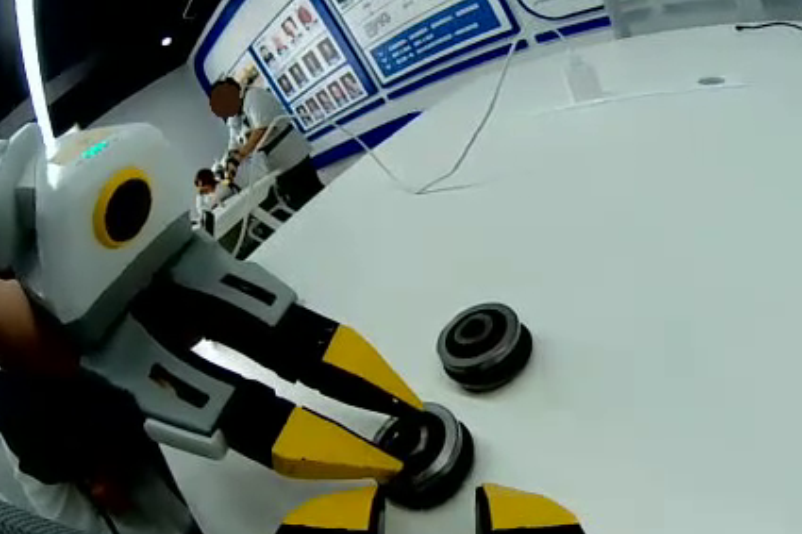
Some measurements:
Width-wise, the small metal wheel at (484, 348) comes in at 42 mm.
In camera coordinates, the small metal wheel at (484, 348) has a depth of 175 mm.
